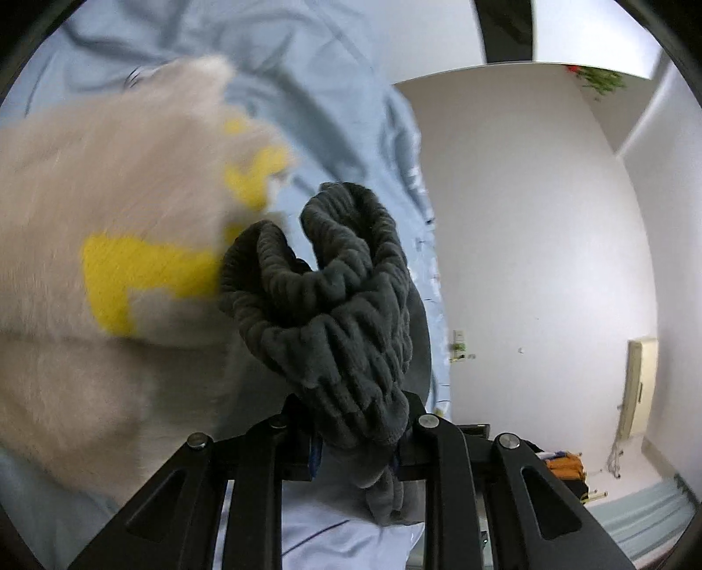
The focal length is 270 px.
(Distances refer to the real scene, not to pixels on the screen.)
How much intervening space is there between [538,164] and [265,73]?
91.75 inches

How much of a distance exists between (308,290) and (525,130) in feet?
8.407

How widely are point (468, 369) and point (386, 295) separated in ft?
6.919

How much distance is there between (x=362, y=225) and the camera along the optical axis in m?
0.093

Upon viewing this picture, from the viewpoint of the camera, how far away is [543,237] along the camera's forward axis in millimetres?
1623

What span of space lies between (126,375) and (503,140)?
2504 mm

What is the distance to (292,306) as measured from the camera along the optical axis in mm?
74

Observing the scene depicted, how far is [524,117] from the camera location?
1575 mm

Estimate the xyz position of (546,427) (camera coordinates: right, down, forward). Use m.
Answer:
(1.592, 1.056, 1.584)

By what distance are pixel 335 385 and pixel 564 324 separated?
2212 mm

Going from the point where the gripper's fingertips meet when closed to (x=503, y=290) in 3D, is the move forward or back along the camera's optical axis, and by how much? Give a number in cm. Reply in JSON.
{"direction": "forward", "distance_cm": 164.8}

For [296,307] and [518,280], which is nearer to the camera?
[296,307]

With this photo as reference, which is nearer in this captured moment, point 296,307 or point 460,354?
point 296,307

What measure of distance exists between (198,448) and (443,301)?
2058 millimetres

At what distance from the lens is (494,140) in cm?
173.1

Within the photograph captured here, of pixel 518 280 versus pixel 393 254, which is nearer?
pixel 393 254

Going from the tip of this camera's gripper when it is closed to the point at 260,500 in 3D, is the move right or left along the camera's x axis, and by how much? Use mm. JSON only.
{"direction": "left", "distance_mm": 20}

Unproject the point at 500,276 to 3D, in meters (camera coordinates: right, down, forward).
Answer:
(1.114, -0.167, 1.785)

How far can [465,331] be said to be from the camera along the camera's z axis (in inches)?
75.13

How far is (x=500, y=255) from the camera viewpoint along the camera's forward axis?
1.779m

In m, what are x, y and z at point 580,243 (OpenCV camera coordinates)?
(1.769, -0.427, 1.488)

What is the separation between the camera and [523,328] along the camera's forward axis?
1.714 meters

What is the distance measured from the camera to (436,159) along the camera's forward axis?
1950 millimetres

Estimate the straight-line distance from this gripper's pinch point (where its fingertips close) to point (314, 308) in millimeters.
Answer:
66

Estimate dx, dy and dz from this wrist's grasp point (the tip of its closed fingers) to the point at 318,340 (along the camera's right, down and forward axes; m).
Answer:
(-0.008, -0.025, -0.065)
